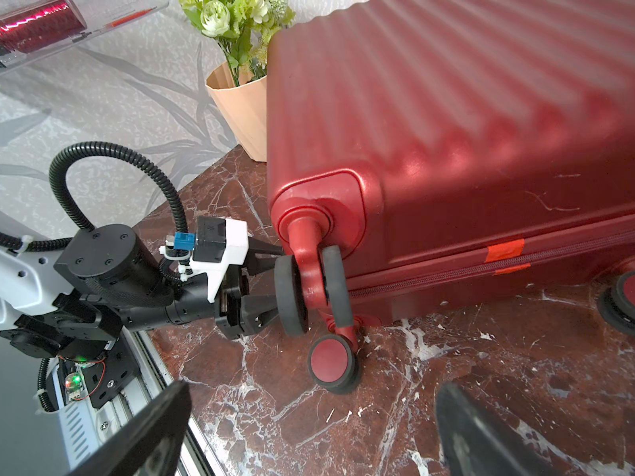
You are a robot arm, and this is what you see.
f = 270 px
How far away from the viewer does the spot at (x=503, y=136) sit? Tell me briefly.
18.1 centimeters.

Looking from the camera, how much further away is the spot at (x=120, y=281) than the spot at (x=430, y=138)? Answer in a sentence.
The spot at (x=120, y=281) is 5.1 centimeters farther back.

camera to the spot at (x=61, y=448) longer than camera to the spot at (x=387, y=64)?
yes

